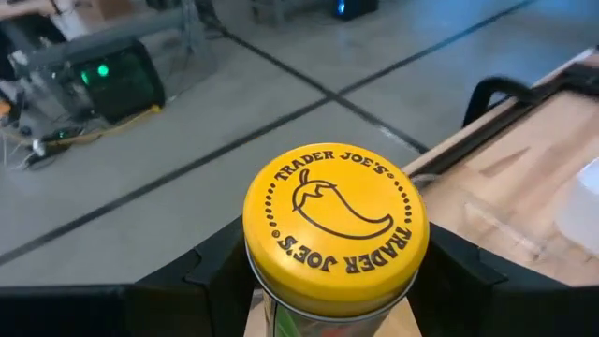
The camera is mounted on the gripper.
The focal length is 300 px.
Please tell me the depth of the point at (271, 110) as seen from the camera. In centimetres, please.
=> It's about 224 centimetres away.
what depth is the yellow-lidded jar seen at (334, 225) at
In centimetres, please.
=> 7 centimetres.
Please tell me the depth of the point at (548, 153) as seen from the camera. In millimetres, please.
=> 448 millimetres or so.
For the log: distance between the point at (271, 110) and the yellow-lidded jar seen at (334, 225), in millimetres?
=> Looks like 2230 millimetres.
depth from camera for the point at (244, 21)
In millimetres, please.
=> The camera is 3711 millimetres from the point at (244, 21).
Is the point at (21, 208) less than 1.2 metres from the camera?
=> nope
